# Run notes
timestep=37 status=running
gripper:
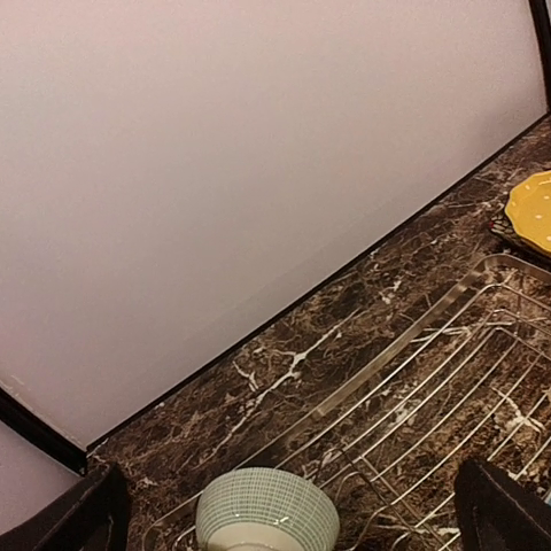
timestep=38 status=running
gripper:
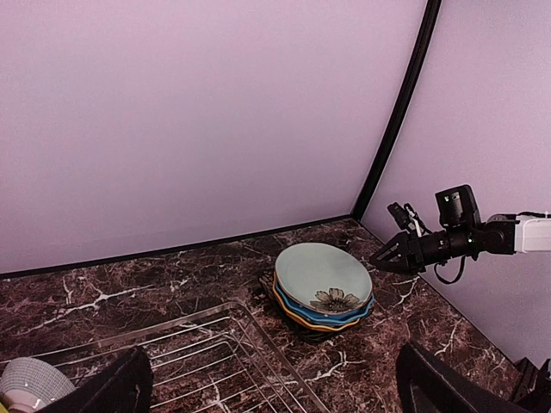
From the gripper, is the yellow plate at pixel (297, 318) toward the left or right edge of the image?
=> right
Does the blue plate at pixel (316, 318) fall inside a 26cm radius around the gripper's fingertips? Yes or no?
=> no
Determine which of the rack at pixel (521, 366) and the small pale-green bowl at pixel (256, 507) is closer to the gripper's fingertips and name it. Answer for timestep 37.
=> the small pale-green bowl
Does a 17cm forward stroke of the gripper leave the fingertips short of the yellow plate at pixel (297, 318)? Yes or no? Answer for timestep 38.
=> yes
